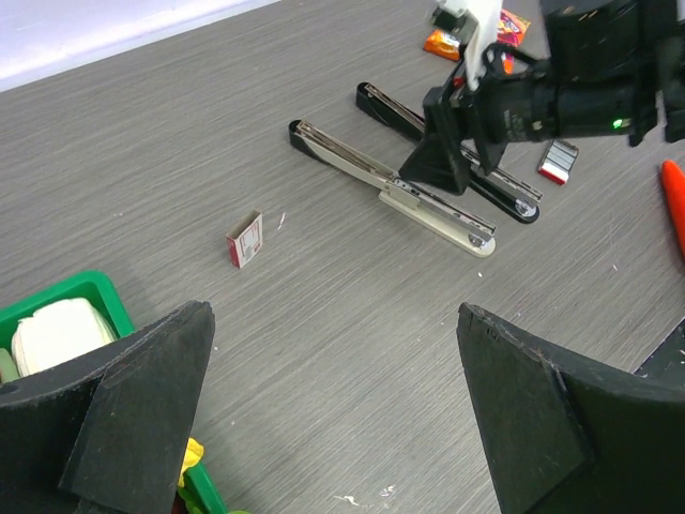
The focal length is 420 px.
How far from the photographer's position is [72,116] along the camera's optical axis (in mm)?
504

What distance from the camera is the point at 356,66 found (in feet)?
1.993

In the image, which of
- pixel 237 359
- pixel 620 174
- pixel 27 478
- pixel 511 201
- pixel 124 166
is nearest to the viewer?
pixel 27 478

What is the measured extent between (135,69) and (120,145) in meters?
0.125

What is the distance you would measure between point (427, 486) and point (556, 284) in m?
0.279

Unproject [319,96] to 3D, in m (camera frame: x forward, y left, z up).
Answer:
(0.573, 0.033, 0.222)

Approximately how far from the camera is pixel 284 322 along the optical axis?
1.431ft

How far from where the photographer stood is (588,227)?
1.795 ft

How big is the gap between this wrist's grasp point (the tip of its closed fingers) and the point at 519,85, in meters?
0.270

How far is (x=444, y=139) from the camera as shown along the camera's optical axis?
1.153ft

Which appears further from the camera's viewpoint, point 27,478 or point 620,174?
point 620,174

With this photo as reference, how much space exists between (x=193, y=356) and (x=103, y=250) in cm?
37.8

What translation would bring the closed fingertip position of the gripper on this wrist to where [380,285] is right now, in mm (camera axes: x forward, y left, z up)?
(320, -44, -11)

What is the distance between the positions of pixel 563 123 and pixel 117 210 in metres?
0.445

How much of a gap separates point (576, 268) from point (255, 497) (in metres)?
0.444

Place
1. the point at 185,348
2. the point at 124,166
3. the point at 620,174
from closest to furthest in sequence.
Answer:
the point at 185,348 → the point at 124,166 → the point at 620,174

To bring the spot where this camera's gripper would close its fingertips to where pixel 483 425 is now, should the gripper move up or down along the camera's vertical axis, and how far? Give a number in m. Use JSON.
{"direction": "down", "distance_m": 0.031}

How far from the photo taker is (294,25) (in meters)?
0.626

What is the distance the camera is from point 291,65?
58.9cm

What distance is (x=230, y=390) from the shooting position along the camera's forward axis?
15.78 inches

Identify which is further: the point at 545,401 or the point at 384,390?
the point at 384,390

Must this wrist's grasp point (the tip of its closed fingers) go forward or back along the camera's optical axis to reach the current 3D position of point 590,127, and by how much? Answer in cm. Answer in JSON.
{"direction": "forward", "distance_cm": 16.0}

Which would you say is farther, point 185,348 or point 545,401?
point 185,348

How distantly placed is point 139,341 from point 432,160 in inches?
13.34

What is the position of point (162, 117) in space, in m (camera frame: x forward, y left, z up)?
(0.522, 0.227, 0.177)

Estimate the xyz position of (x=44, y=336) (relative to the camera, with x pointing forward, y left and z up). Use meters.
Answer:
(0.330, 0.237, -0.062)

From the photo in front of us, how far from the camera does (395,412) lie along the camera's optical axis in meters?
0.415
